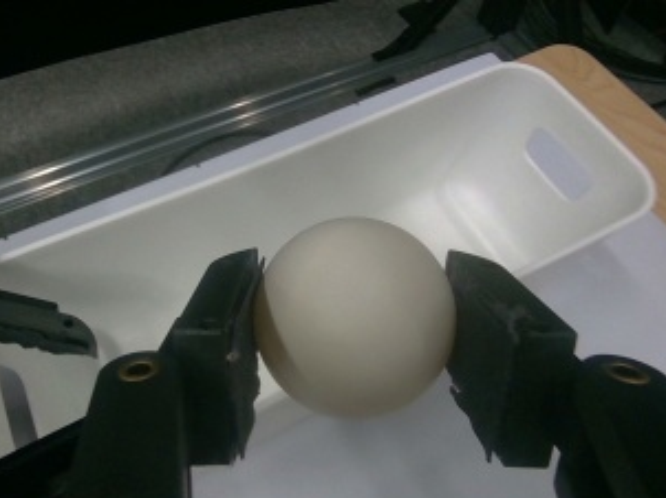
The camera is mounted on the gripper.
- Which object lies further away from the lens, the cream-white ball or the white plastic bin?
[A] the cream-white ball [B] the white plastic bin
- B
- Is the cream-white ball more than 4 inches wide, edge to edge?
[A] Yes [B] No
- B
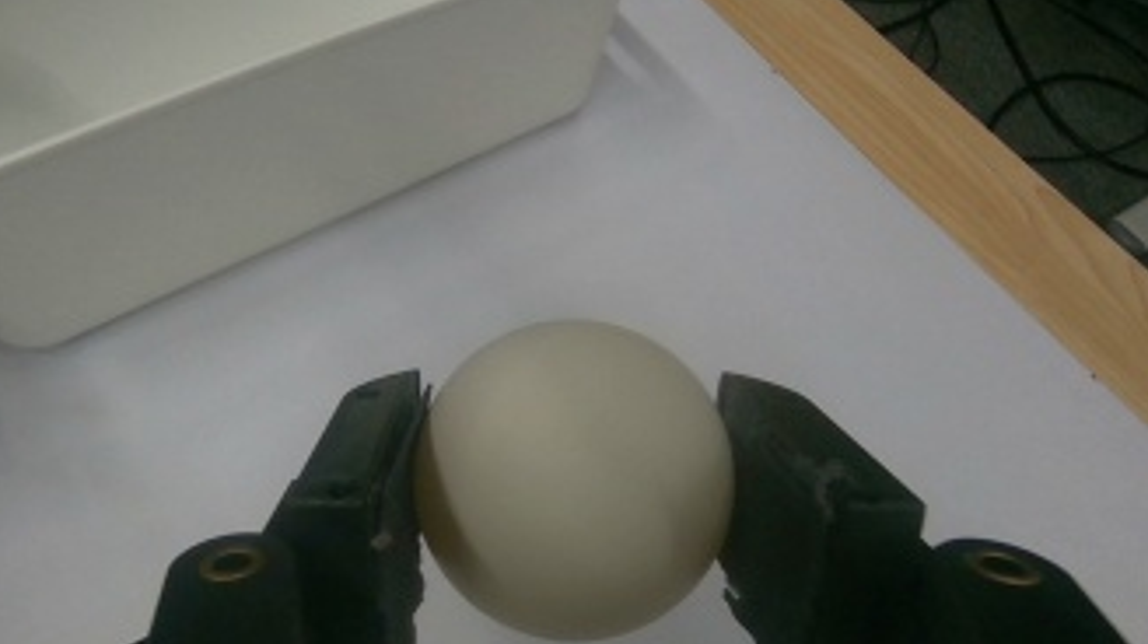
- Is the ball more than 0.59 inches wide, edge to edge?
[A] No [B] Yes
- B
